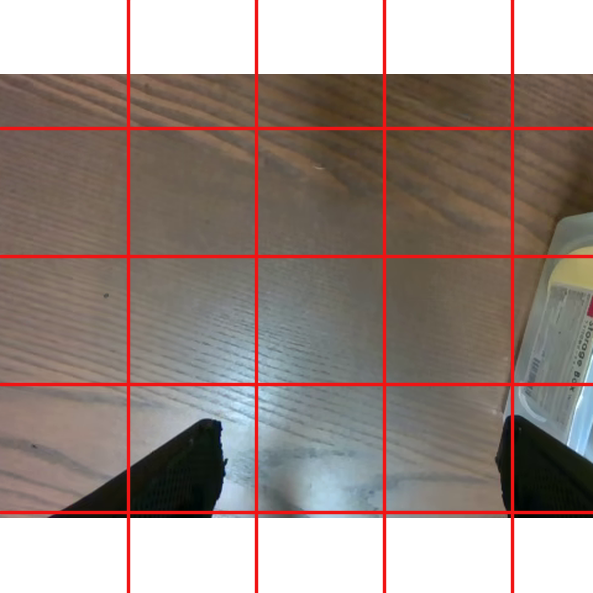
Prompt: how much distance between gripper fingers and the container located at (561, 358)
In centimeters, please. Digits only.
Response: 19.1

